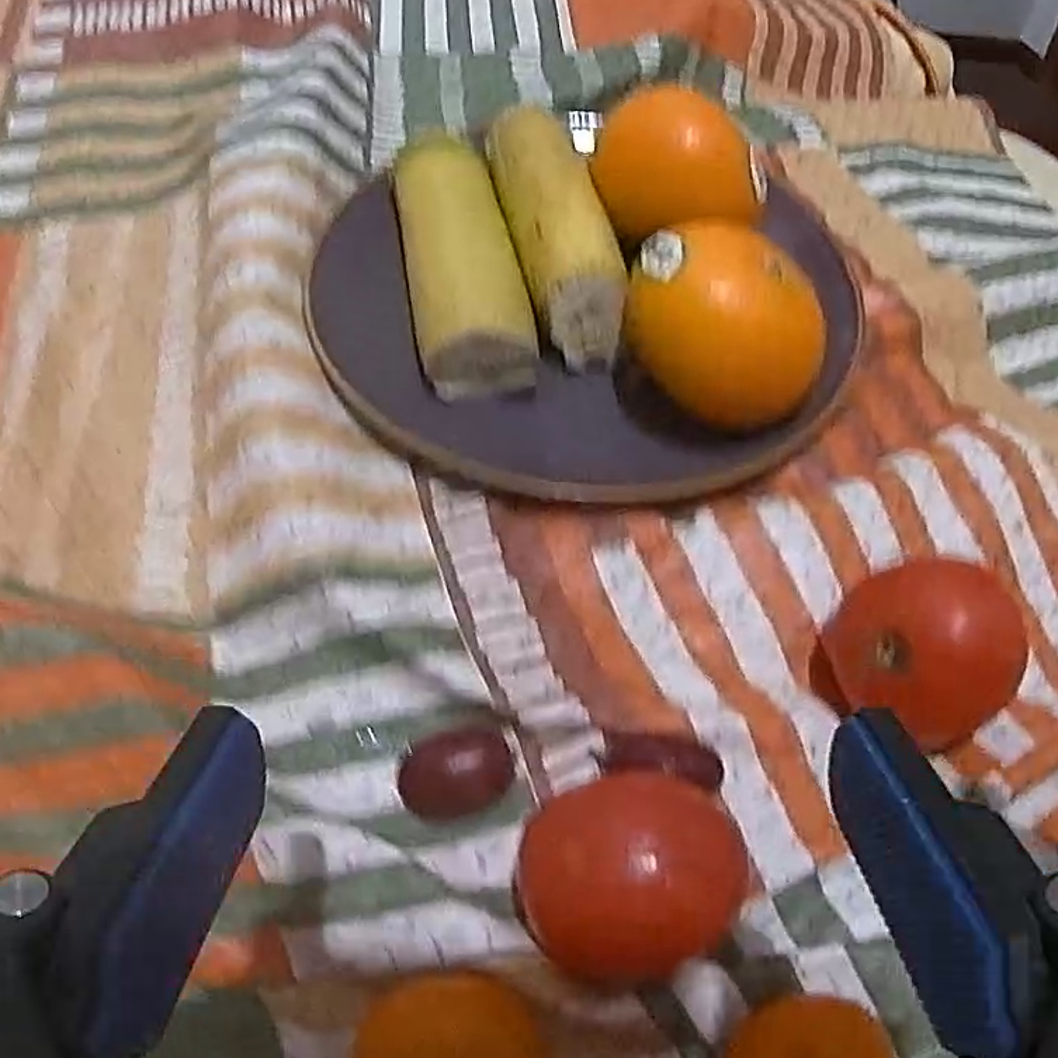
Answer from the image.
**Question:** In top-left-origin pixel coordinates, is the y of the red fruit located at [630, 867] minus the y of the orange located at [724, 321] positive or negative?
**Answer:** positive

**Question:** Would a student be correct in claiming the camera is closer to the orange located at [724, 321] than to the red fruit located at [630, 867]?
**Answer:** no

